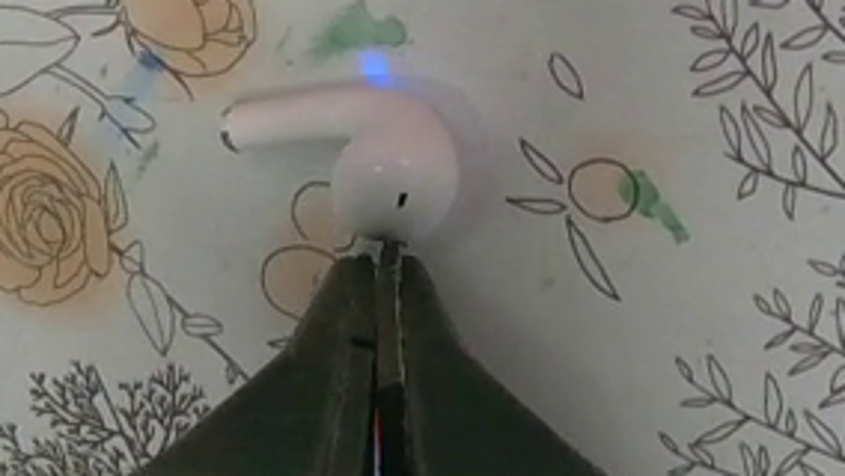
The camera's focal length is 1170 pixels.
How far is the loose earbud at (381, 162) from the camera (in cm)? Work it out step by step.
Actual size ≈ 2.7 cm
Edges: (282, 90), (448, 211)
Size in the image = sqrt((448 - 282)^2 + (211 - 90)^2) = 205 px
Depth = focal length * actual size / size in the image = 1170 * 2.7 / 205 = 15.4 cm
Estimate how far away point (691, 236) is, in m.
0.141
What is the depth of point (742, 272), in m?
0.140
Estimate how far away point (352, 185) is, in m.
0.149
